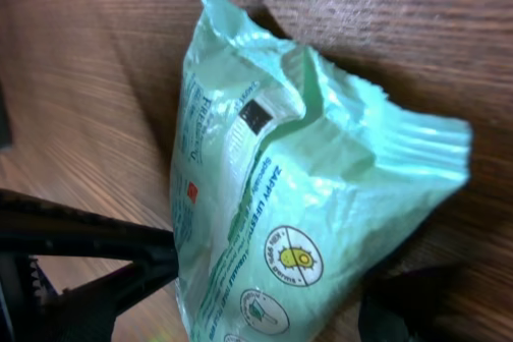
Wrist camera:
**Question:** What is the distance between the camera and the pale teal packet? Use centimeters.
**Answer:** Roughly 6.2cm.

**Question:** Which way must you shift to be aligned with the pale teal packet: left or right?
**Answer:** Right, I think.

